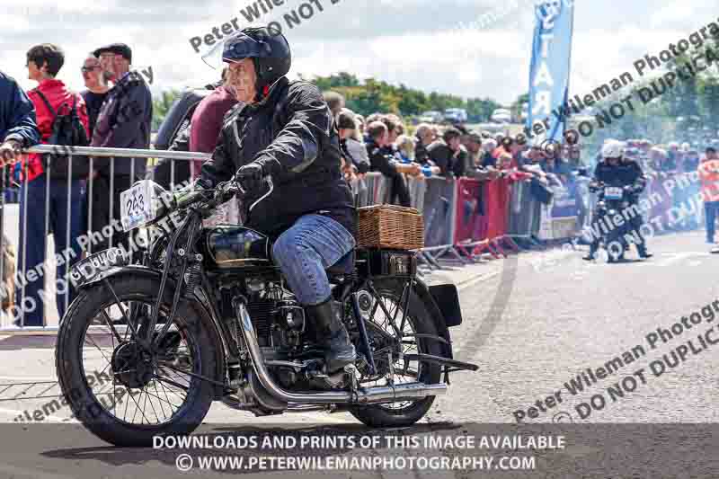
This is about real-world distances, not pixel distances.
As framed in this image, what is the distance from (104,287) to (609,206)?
82.5ft

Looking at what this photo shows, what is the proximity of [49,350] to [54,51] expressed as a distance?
232 centimetres

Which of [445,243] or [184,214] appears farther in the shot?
[445,243]

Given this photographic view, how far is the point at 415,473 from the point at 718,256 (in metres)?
26.0

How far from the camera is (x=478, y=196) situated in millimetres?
29439

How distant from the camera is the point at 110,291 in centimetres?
879

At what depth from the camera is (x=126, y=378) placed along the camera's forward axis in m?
8.85

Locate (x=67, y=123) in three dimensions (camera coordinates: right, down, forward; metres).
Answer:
(-2.05, -0.81, 14.68)

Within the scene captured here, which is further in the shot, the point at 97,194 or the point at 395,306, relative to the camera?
the point at 97,194

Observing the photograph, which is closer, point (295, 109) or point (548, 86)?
point (295, 109)

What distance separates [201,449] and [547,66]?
97.3 feet

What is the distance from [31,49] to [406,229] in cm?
527

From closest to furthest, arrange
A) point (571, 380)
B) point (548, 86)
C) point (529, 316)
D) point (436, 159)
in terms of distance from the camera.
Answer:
1. point (571, 380)
2. point (529, 316)
3. point (436, 159)
4. point (548, 86)

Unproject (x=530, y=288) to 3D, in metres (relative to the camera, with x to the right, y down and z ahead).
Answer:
(1.88, 0.54, 23.03)

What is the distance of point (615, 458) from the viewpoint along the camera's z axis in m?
9.13

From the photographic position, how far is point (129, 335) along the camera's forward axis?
29.3ft

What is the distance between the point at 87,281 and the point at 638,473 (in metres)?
2.44

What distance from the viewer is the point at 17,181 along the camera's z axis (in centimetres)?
1386

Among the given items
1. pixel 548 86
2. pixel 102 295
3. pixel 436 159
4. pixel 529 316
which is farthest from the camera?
pixel 548 86

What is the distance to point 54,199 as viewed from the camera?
567 inches

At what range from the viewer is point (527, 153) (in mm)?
36184

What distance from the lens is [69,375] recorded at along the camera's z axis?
869cm

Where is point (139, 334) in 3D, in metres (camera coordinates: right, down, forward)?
(-0.94, 0.41, 8.97)
